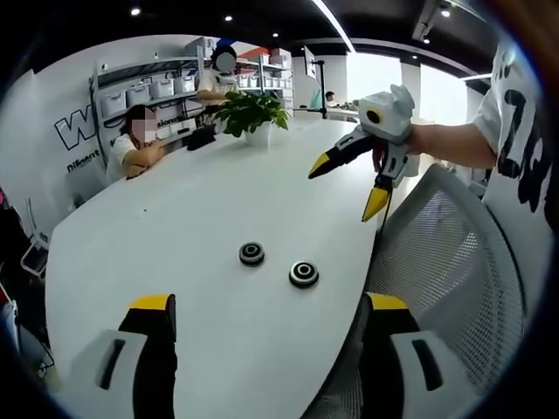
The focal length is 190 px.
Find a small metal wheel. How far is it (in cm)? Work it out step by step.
Position in the image: (303, 274)
Edges: (289, 274), (318, 274)
Size in pixels = 318 - 289 = 29 px
True size ≈ 4.2 cm
Distance from the camera = focal length · true size / size in pixels = 190 · 4.2 / 29 = 27.5 cm
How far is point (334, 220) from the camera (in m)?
0.382
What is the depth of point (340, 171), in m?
0.590
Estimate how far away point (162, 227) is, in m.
0.395
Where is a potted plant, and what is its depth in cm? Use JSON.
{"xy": [249, 113], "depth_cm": 77.1}
